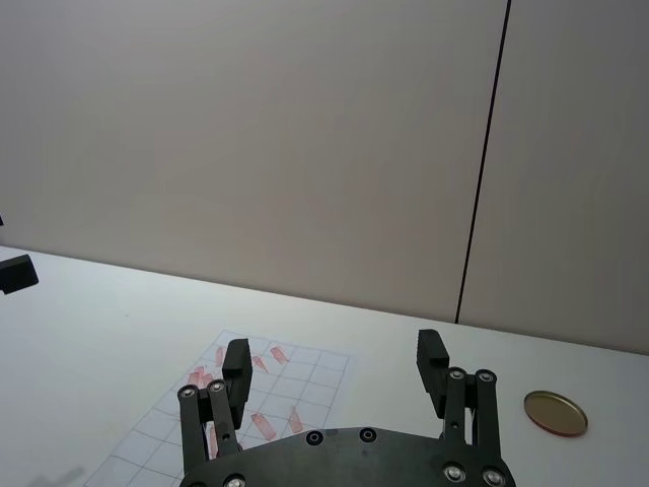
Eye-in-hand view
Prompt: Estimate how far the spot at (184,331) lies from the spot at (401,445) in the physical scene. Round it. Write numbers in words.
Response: Twenty-two inches.

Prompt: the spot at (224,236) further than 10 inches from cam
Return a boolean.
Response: True

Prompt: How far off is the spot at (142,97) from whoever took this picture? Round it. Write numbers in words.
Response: Twenty-five inches.

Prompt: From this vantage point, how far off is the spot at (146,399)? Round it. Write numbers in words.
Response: Nineteen inches.

